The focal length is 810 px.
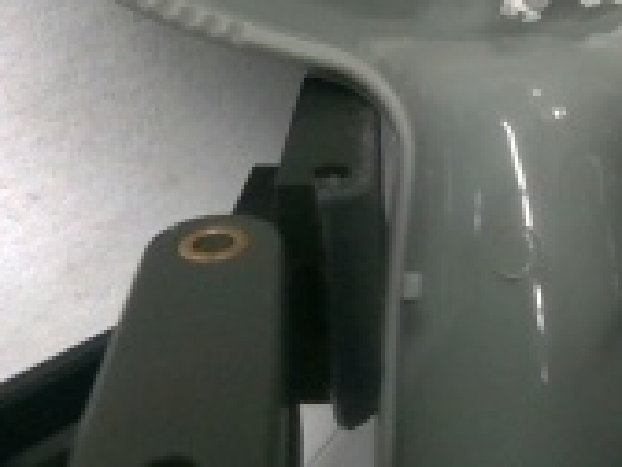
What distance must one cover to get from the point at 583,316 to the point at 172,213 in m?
0.07

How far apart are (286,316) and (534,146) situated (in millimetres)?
43

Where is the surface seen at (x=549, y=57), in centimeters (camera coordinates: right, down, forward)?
(3.2, -2.3, 10.3)

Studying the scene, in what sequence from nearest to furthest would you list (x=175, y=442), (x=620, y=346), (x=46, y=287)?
(x=175, y=442) → (x=620, y=346) → (x=46, y=287)

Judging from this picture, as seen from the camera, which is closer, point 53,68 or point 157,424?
point 157,424

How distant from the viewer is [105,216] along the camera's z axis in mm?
127

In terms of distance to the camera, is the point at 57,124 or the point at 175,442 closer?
the point at 175,442

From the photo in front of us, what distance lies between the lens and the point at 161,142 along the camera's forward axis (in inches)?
5.00

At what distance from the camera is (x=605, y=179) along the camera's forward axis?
0.09m

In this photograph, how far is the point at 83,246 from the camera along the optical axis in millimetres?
127

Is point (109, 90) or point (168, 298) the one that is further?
point (109, 90)

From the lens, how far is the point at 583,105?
9.8 centimetres

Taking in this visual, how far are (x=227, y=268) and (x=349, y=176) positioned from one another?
16 mm

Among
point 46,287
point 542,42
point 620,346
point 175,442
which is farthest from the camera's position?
point 46,287

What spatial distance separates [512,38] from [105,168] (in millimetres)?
64

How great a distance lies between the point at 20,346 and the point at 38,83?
0.04 m

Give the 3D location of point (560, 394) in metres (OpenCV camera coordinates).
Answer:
(0.027, 0.018, 0.085)

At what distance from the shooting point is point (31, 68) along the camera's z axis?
13.2cm

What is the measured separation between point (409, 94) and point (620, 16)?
0.107 ft

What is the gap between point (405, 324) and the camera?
0.299ft

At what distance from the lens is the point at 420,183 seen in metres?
0.10

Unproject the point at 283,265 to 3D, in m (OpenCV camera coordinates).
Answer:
(-0.002, 0.003, 0.076)

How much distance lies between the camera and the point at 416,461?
3.43 inches
